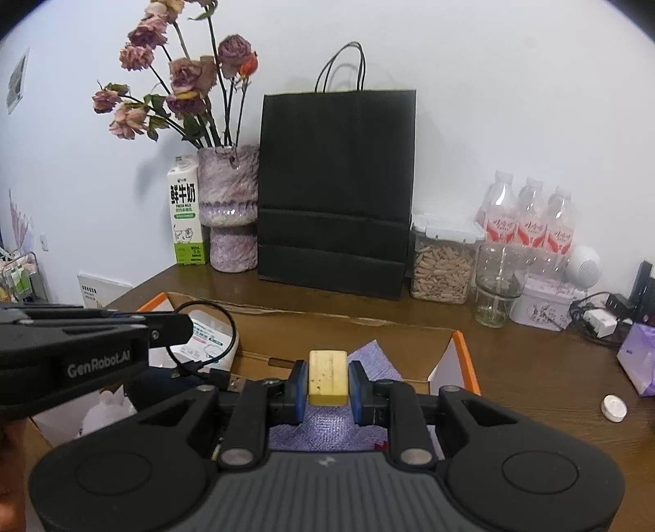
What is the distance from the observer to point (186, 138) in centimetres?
47.0

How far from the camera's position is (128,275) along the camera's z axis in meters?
0.87

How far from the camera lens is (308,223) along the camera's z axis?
496mm

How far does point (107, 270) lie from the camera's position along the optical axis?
907 mm

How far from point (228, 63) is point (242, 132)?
225 millimetres

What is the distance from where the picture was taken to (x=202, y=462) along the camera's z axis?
0.05m

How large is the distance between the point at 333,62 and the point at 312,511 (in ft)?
2.02

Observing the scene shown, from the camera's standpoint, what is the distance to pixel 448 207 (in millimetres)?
524

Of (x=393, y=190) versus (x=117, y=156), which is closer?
(x=393, y=190)

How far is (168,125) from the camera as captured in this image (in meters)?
0.45

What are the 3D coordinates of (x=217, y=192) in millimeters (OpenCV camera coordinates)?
(-199, -184, 502)

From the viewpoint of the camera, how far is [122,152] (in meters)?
0.68

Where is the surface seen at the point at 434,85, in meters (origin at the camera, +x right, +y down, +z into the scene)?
(0.192, -0.379, 0.429)

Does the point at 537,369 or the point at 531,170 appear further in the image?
the point at 531,170

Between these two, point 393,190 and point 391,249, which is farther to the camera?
point 391,249

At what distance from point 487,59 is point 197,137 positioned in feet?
1.84

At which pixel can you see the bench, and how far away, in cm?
(532, 368), 32.9 cm

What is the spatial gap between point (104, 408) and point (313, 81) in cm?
60.9
